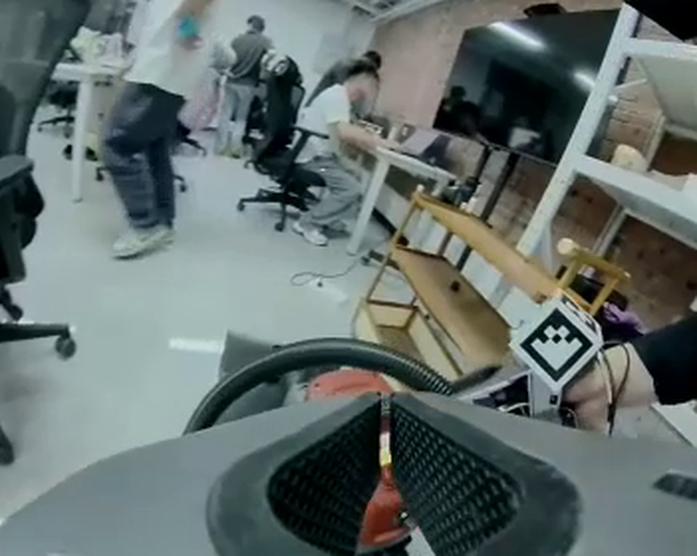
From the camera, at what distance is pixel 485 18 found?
1880 mm

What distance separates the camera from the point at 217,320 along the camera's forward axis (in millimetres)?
1190

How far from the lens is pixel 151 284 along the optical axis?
1217 mm

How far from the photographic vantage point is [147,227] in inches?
51.49

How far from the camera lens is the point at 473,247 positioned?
0.752 metres

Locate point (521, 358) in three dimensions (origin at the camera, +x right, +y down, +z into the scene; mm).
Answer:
(169, 84, 269)

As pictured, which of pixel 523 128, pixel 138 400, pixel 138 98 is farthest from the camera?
pixel 523 128

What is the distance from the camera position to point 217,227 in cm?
183.3

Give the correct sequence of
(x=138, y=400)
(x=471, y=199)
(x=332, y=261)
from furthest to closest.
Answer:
1. (x=332, y=261)
2. (x=471, y=199)
3. (x=138, y=400)

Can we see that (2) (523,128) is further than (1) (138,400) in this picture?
Yes

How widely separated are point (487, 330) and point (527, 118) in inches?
40.71

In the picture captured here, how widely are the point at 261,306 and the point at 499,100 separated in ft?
5.180

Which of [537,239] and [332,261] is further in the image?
[332,261]

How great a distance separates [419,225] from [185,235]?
5.753 ft

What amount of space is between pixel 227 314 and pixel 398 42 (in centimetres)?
393.5

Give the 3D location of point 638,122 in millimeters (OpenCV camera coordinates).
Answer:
(1394, -735, 948)

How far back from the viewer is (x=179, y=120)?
178.1 centimetres

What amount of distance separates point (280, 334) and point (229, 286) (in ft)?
1.212

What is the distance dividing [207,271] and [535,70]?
187.0 centimetres

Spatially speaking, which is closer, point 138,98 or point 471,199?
point 138,98

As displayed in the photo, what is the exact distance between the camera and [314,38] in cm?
394.4

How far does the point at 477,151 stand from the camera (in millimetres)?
1930

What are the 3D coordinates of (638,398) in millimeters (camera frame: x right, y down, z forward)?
(270, 124, 204)
